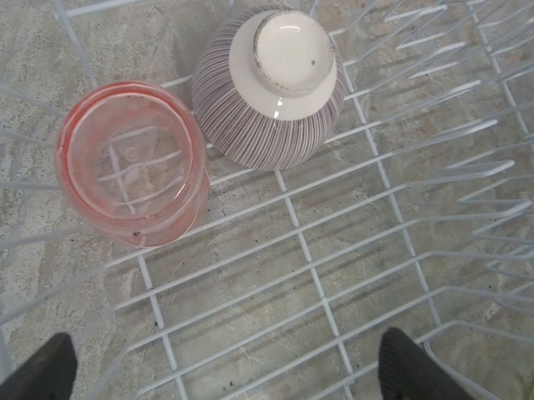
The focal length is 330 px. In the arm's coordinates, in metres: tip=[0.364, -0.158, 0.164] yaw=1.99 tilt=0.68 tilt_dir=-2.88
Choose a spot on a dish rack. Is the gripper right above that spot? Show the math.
Dish rack: pixel (478, 219)
Going straight down, the gripper lands at: (191, 281)
Error right in the picture ≈ 0.253 m
Error up in the picture ≈ 0.043 m
Picture right, in the arm's axes = (cos(yaw), sin(yaw)) = (cos(1.99), sin(1.99)) = (-0.407, 0.913)
Picture up, in the arm's axes = (-sin(yaw), cos(yaw)) = (-0.913, -0.407)
Move = error right × picture right + error up × picture up = 0.253 × (-0.407, 0.913) + 0.043 × (-0.913, -0.407) = (-0.142, 0.213) m
Target = tip + move = (0.364, -0.158) + (-0.142, 0.213) = (0.222, 0.055) m
Length of the move = √((-0.142)² + 0.213²) = 0.256 m
Lined up (within 0.02 m)? 0.256 ≥ 0.02, so no
